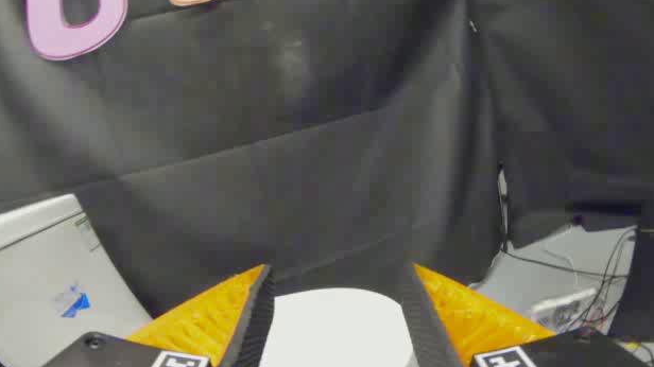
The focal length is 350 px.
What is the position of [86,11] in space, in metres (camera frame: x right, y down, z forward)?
(-0.550, -0.411, 0.543)

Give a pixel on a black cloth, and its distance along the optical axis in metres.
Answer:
(293, 112), 0.781 metres

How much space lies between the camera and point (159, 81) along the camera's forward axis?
0.654 meters

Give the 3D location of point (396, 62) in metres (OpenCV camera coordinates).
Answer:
(0.183, -0.363, 0.848)

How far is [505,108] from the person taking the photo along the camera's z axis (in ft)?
3.015

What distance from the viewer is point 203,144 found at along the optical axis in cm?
72.2

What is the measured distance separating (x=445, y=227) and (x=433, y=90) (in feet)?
1.488

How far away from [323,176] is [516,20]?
2.417 ft

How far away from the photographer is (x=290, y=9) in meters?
0.712

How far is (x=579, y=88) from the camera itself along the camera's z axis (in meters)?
0.729

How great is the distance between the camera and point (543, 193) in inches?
37.01

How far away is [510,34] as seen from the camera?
805mm

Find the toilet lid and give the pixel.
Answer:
[330,362]

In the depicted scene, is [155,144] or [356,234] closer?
[155,144]

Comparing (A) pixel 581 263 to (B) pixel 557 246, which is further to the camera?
(B) pixel 557 246

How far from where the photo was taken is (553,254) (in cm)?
87.1

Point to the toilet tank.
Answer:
(17,271)

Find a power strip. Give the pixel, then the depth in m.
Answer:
[558, 309], 0.619 m

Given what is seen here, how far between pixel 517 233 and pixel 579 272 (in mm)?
323

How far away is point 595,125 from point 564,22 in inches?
13.25

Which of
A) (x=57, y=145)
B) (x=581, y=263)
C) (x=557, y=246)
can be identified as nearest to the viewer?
(x=57, y=145)
